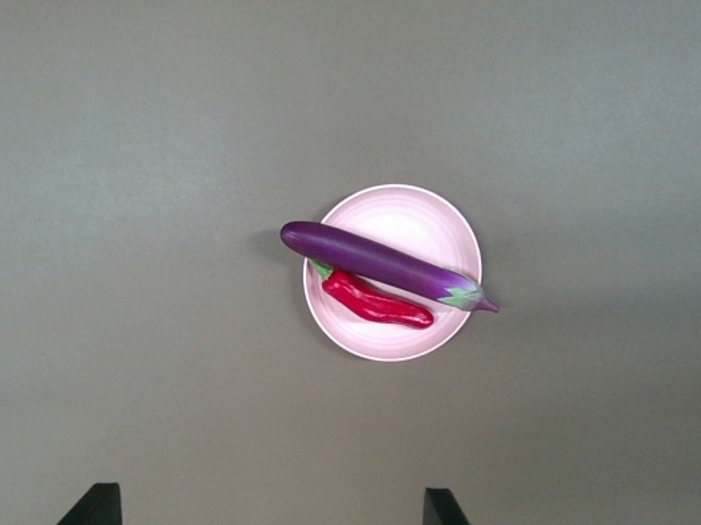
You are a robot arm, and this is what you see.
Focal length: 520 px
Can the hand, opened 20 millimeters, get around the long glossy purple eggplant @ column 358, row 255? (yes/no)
no
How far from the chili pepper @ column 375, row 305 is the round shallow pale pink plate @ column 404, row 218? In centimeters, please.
10.7 centimeters
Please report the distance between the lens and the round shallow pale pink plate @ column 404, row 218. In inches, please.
22.9 inches
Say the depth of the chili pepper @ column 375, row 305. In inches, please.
22.2 inches
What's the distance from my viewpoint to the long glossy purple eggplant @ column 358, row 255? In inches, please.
20.9 inches
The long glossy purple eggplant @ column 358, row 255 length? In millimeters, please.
246 millimeters
